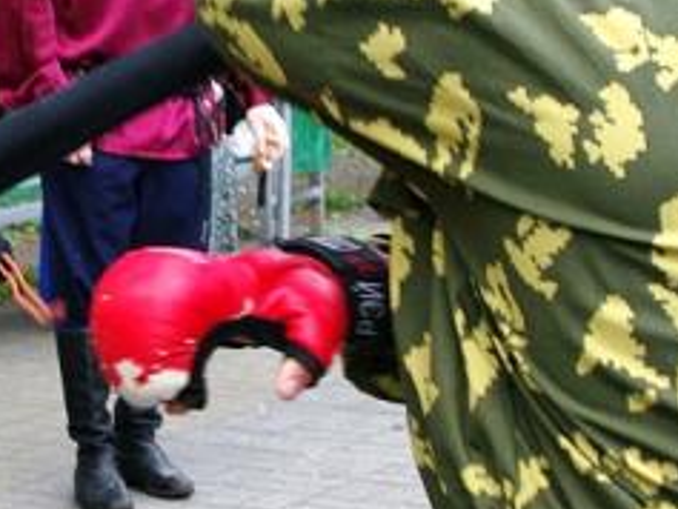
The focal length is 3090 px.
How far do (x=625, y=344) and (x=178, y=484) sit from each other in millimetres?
5445

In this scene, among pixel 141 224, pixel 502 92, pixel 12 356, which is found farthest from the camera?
pixel 12 356

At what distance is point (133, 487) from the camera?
8.23 m

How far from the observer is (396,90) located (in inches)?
108

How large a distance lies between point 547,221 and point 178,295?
378mm

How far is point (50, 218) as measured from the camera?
7.88 m

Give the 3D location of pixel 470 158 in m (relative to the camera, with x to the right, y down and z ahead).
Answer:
(0.12, -0.09, 2.75)

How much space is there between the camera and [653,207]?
2725mm

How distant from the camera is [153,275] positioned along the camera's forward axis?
2934 millimetres

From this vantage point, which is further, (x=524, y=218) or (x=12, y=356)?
(x=12, y=356)

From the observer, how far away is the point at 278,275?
301 cm

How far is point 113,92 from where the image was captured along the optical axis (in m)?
2.89

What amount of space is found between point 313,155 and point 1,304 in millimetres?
1445

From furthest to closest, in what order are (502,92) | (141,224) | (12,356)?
(12,356), (141,224), (502,92)

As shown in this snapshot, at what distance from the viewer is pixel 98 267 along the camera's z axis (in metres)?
7.84

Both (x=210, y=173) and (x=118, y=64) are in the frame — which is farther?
(x=210, y=173)

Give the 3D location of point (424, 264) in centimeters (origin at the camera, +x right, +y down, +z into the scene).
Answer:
(8, 1, 292)

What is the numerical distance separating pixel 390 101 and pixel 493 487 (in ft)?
1.27

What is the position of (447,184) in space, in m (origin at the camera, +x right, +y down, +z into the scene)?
(0.10, -0.06, 2.80)

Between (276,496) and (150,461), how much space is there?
1.14 feet

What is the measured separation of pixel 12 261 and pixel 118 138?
4.25 m

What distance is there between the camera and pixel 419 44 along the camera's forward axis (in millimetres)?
2720

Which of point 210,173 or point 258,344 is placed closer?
point 258,344
